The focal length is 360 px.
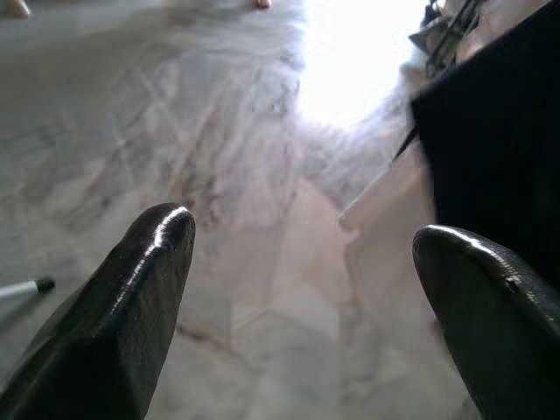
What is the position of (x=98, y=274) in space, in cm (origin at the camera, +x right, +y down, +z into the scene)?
(-3.4, 1.2, 6.5)

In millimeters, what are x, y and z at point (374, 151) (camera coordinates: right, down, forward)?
(304, -196, 1195)

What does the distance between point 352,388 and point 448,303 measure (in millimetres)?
782

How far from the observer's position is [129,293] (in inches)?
2.39

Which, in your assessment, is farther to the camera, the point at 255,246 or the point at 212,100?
the point at 212,100

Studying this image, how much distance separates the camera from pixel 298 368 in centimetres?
76.6

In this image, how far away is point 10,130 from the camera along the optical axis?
913mm

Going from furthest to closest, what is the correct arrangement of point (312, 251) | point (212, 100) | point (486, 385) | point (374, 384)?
point (212, 100)
point (312, 251)
point (374, 384)
point (486, 385)

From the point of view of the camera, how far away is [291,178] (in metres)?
1.04

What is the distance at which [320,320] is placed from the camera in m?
0.82

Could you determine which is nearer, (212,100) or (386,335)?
(386,335)

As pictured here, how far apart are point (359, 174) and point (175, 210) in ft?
3.50

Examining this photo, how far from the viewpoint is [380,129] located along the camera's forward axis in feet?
4.18

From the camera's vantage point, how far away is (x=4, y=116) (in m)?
0.93

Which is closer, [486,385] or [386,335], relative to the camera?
[486,385]

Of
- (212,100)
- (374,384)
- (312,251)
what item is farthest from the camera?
(212,100)

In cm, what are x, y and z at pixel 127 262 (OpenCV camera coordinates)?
(-3.0, 1.0, 6.7)

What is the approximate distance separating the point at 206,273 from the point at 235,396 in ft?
0.88

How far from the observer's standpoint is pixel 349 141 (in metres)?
1.20

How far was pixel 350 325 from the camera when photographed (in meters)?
0.83

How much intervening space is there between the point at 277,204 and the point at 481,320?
90.5 centimetres

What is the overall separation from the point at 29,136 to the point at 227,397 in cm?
81.6

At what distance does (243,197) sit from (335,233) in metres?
0.27
